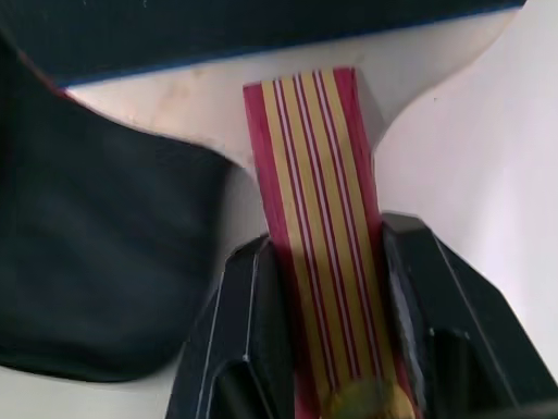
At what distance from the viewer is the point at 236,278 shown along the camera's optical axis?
0.077 meters

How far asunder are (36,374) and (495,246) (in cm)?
19.5

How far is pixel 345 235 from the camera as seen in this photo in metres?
0.086

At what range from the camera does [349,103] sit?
9.2cm

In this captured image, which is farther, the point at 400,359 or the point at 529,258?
the point at 529,258

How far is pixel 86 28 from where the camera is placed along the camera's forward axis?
0.095 m

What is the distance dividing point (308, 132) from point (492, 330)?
0.169ft

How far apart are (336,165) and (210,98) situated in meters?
0.032

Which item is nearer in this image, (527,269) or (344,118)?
(344,118)

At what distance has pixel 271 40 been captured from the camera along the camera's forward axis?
0.310ft

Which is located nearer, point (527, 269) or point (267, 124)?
point (267, 124)

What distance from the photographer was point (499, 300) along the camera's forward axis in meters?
0.064

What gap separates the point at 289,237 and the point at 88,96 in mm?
56

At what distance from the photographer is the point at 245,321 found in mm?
67

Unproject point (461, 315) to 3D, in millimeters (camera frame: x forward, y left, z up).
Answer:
(62, -27, -16)

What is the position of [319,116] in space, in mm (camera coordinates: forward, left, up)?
(91, -9, 20)

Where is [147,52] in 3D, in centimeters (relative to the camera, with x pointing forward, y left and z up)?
(9.6, 2.9, 3.5)

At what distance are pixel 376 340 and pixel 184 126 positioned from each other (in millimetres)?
62

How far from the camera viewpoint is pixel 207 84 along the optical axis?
9.7 cm

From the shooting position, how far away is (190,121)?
0.097 metres
